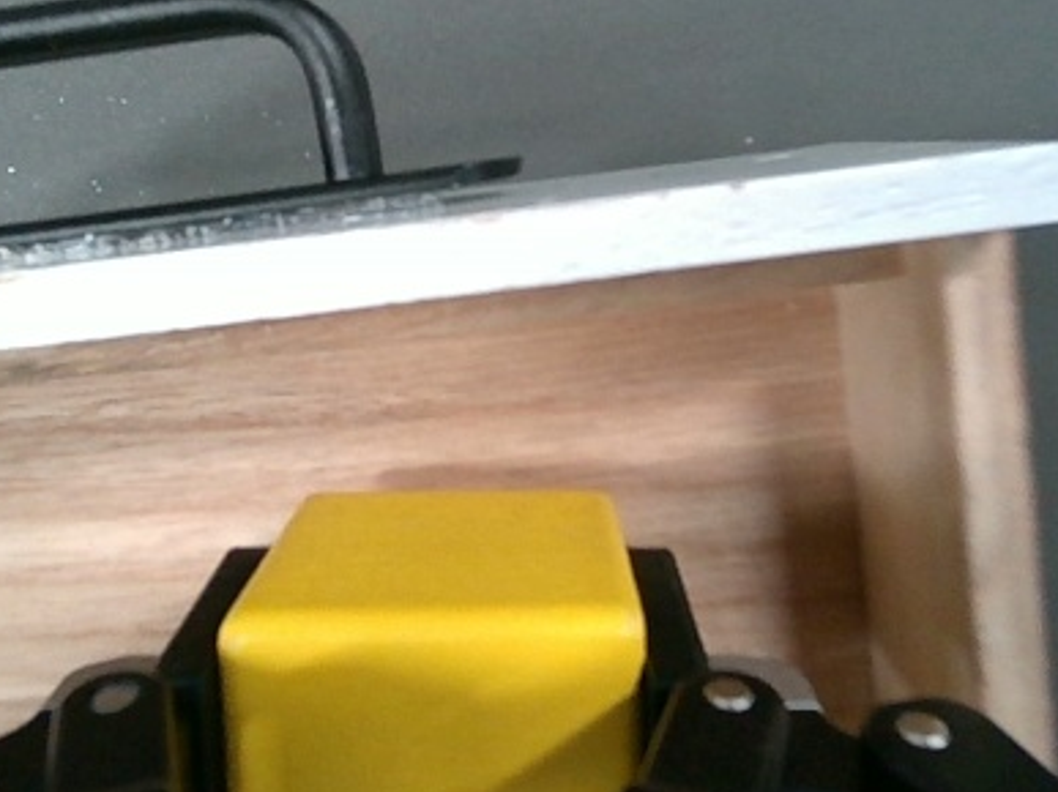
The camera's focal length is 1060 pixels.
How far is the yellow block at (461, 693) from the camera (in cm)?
12.0
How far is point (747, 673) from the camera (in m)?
0.124
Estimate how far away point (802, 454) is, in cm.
18.8
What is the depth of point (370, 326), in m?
0.183
